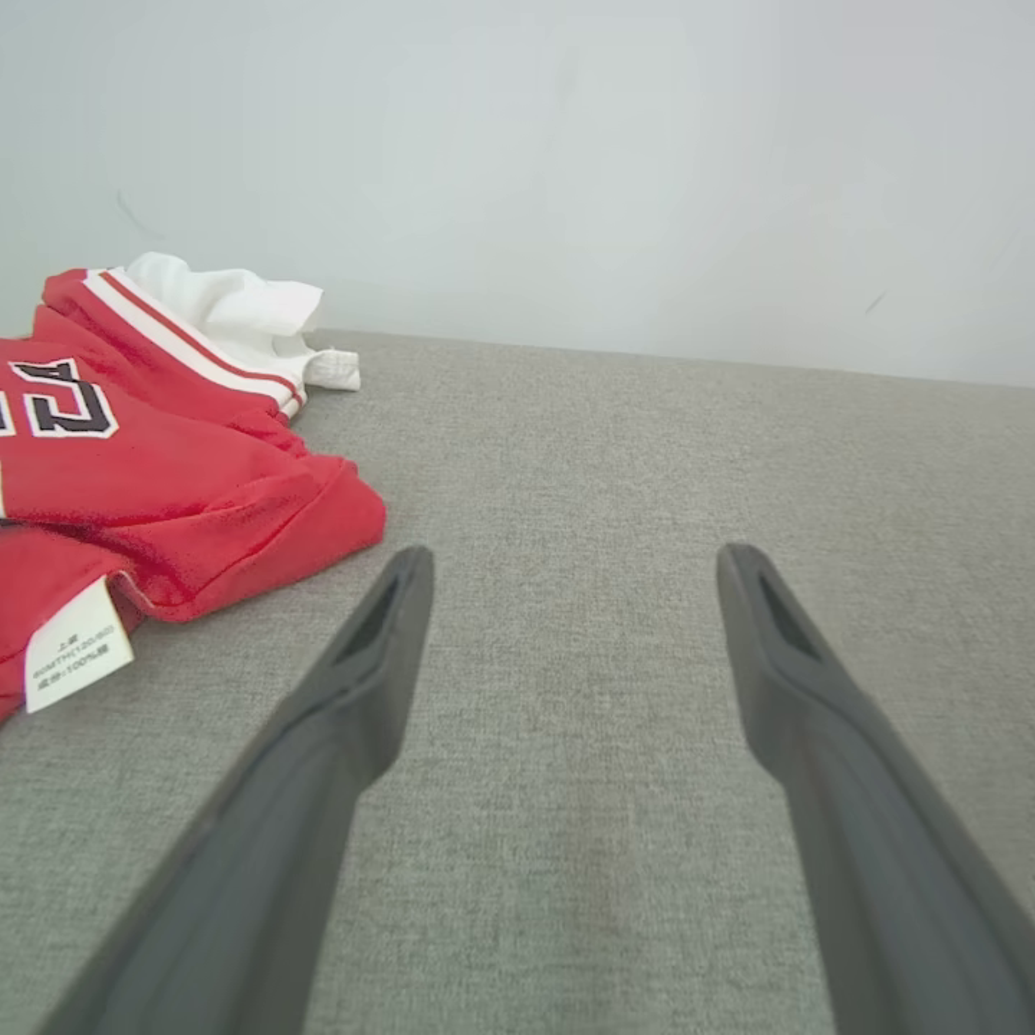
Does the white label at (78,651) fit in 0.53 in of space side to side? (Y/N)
N.
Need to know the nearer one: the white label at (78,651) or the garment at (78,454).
The white label.
